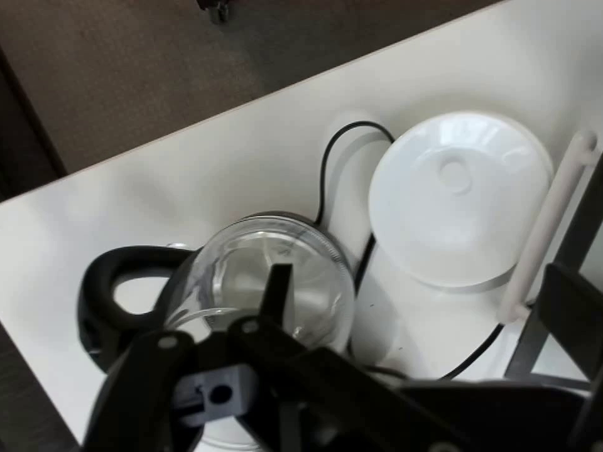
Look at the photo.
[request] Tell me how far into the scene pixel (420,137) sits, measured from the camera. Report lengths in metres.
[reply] 0.419
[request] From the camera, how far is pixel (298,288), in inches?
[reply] 16.6
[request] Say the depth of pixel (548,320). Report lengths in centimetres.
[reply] 14.9
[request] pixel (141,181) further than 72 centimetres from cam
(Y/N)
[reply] N.
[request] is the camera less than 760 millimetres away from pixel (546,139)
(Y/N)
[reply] Y.
